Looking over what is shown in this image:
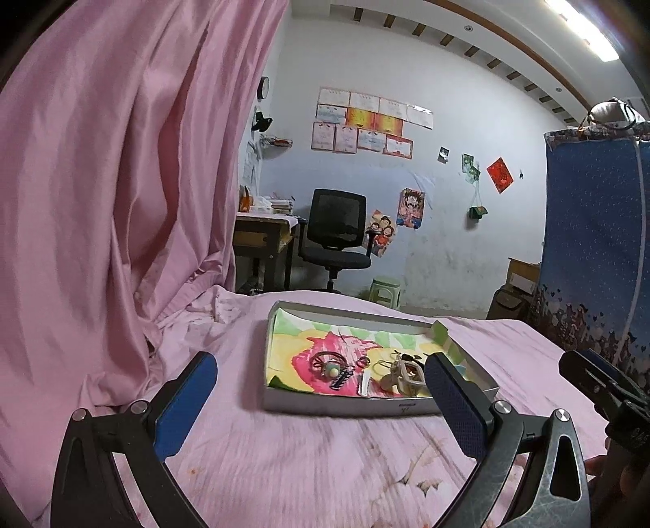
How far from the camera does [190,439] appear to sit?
17.3cm

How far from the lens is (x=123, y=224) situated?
33.2 cm

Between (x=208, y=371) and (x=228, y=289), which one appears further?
(x=228, y=289)

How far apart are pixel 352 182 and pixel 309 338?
1989 mm

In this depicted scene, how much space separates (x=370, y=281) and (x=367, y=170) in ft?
3.386

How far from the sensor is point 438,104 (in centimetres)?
189.0

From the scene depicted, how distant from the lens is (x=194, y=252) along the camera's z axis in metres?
0.788

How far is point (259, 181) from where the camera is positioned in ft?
6.705

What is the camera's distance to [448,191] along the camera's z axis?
2.131 metres

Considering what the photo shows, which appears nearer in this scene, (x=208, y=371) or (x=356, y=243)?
(x=208, y=371)

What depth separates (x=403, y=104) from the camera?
1.907 metres

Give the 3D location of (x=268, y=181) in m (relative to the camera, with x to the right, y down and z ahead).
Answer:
(-0.463, -0.903, 2.076)

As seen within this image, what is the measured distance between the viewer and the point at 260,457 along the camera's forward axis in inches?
6.73

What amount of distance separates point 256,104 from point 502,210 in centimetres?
265.1

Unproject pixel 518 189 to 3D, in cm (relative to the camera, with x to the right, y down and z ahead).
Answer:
(232.9, -109.5, 210.1)

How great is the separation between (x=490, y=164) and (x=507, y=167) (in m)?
0.288

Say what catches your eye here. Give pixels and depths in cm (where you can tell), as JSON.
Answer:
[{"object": "blue patterned cloth", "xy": [597, 244]}, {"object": "pink curtain", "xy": [114, 183]}, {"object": "white clip", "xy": [365, 384], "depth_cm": 31.1}, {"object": "dark patterned clip", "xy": [341, 380], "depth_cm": 31.3}, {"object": "shallow grey tray", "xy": [345, 404], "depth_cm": 24.4}]

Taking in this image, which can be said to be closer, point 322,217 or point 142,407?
point 142,407
